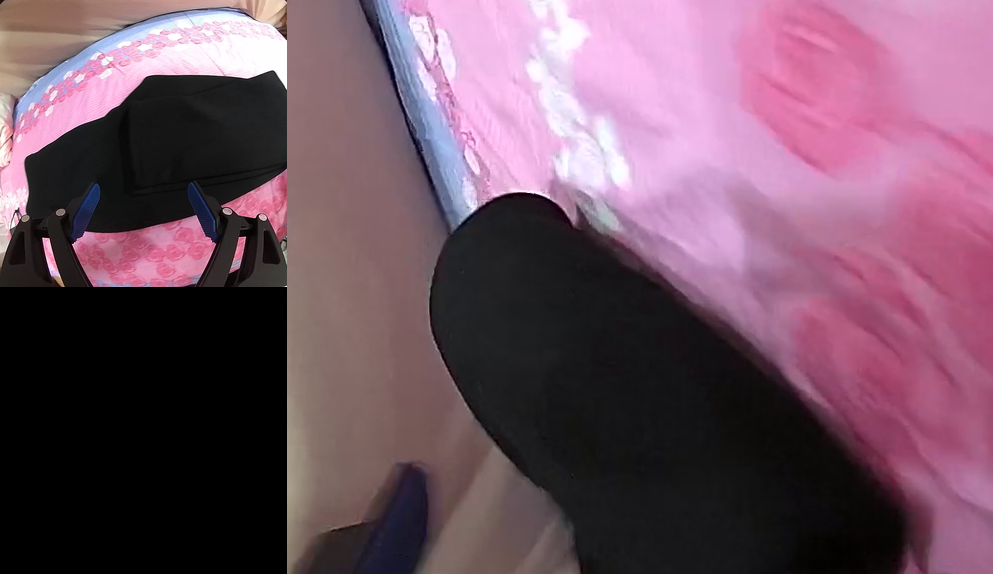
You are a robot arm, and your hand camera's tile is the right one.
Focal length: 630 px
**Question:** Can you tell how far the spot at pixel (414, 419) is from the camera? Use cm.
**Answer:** Looks like 60.1 centimetres.

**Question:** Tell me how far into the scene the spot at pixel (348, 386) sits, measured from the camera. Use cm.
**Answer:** The depth is 52.6 centimetres.

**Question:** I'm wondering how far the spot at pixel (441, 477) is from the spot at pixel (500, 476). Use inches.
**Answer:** Roughly 3.4 inches.

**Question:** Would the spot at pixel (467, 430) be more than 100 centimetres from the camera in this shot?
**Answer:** no

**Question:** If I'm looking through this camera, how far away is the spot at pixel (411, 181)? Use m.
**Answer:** It's about 0.552 metres away.

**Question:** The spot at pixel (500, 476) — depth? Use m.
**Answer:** Its depth is about 0.722 metres.

